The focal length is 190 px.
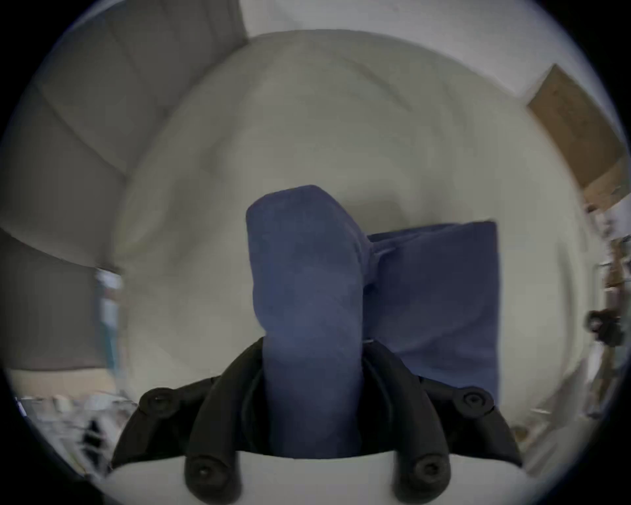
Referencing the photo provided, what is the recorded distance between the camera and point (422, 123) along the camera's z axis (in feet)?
0.611

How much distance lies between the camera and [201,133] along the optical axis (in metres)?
0.219

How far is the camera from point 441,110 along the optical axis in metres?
0.195

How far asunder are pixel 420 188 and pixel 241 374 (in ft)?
0.665

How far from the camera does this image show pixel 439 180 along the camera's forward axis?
0.532 ft

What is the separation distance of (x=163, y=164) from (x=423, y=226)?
1.222ft

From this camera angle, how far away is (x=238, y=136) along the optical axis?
203 mm

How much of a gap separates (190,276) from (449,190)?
284mm

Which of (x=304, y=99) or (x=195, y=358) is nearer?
(x=195, y=358)

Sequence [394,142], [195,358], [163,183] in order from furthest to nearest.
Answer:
[163,183]
[394,142]
[195,358]

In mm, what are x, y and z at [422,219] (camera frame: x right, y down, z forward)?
(98, -31, 153)

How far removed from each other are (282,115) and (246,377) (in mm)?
278

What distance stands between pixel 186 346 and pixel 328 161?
0.241 metres

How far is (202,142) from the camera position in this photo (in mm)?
212

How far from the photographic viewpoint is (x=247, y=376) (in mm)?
62

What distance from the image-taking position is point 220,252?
0.165 meters

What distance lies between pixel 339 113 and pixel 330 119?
18 mm

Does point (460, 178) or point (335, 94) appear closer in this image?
point (460, 178)

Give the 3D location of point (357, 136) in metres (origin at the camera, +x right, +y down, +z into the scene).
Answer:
(0.048, -0.133, 0.184)

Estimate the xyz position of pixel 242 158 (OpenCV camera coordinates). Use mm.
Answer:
(-86, -111, 191)

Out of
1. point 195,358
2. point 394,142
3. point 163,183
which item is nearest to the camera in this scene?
point 195,358

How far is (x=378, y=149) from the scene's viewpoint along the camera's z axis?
0.582 ft
